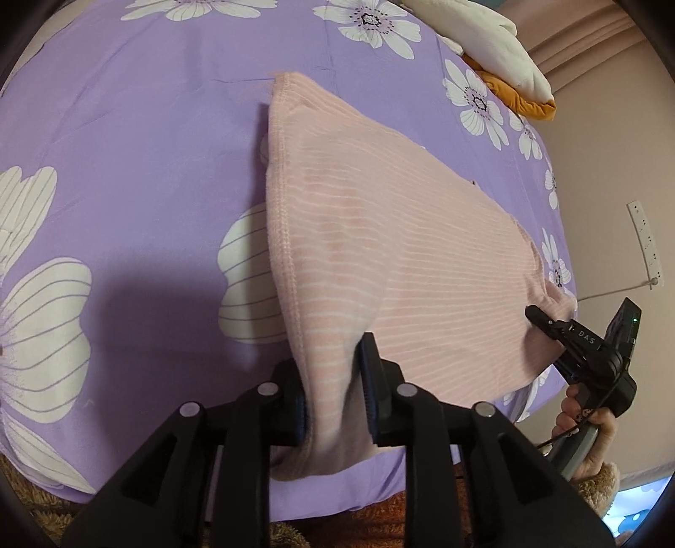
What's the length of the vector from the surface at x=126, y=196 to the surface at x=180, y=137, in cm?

5.3 cm.

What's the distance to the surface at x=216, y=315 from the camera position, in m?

0.113 m.

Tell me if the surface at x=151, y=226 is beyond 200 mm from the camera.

No.

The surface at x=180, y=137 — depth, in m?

0.124 m.

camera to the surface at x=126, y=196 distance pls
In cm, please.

10.0 cm.

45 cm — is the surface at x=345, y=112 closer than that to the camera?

Yes.

